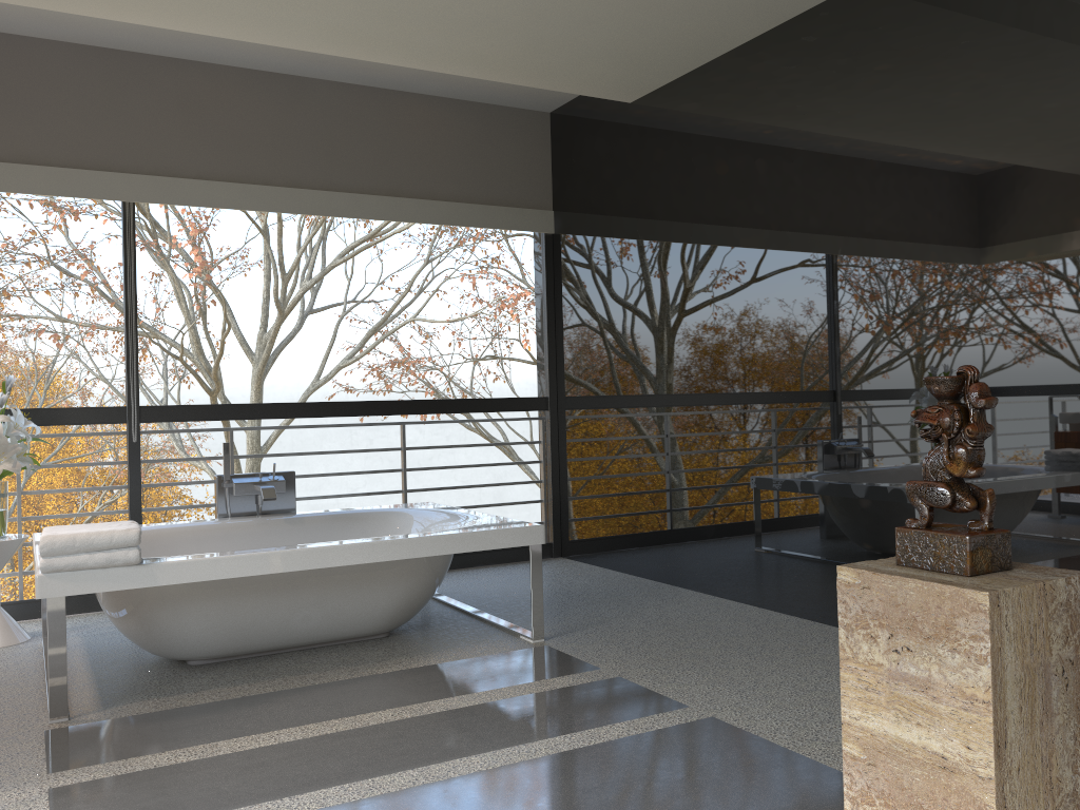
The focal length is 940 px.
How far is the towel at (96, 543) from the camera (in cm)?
332.7
